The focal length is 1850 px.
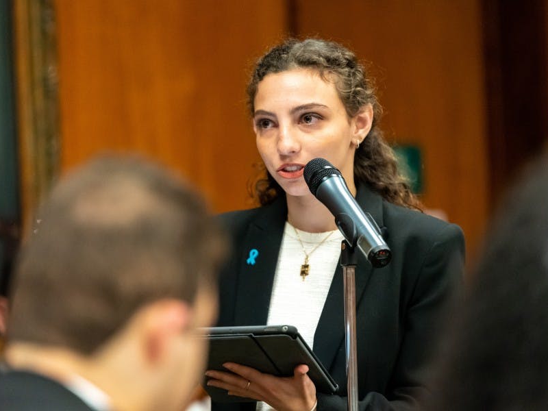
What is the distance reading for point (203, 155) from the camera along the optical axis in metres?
11.1

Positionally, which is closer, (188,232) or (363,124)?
(188,232)

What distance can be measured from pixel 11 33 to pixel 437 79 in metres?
6.27

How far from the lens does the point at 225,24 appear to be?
37.3 ft

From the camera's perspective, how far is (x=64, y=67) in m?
9.80

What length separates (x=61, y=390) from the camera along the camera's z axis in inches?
90.6

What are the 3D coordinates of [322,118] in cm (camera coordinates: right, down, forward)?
(15, -27, 577)

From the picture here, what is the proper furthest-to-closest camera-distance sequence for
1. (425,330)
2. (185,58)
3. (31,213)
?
(185,58), (31,213), (425,330)

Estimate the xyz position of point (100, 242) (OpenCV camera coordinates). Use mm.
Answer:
(-224, 47, 2384)

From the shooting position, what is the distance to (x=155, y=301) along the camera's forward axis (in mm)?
2418

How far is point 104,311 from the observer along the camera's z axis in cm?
238

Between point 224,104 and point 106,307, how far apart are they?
29.3ft

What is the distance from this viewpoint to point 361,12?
14.1m

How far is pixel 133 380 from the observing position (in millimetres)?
2404

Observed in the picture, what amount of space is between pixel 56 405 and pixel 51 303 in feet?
0.60

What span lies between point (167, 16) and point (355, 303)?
6.24 meters

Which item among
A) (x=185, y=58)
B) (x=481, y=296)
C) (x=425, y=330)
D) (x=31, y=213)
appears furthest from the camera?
(x=185, y=58)

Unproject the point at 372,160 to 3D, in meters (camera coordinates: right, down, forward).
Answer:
(0.34, -0.15, 6.27)

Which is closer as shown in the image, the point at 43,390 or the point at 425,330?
the point at 43,390

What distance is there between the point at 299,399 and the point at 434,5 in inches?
399

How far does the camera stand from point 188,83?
35.9ft

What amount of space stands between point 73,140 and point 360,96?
403 centimetres

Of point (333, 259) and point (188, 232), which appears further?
point (333, 259)
